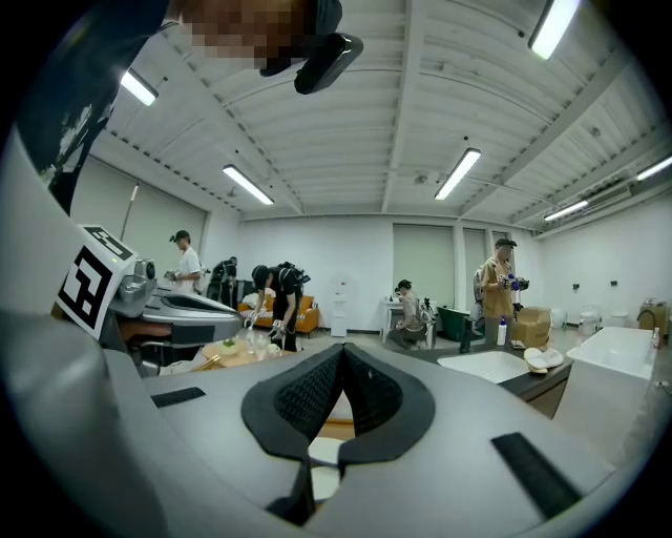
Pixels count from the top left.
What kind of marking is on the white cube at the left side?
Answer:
A black, blocky square-code marker
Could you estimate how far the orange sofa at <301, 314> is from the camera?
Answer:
2.90 m.
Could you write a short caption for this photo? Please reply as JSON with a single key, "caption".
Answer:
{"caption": "Wide-angle view past a gripper of several people working in a bright white room"}
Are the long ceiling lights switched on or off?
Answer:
The ceiling lights are switched on.
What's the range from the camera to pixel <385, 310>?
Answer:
2.83 m.
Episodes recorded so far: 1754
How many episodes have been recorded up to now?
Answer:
1754 episodes
